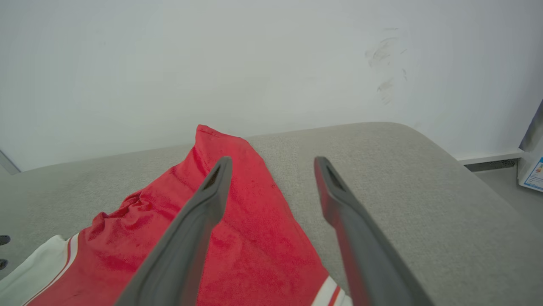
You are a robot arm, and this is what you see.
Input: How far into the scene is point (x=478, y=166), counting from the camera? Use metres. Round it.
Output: Around 0.72 metres.
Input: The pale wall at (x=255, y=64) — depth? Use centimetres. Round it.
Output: Around 56 centimetres.
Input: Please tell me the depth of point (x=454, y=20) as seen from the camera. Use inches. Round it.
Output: Around 19 inches.
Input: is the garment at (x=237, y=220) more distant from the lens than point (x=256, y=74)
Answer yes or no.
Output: No.
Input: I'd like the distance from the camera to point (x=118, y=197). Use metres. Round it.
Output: Around 0.34 metres.
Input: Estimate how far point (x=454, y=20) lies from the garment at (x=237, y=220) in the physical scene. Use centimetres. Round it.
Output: Around 70 centimetres.
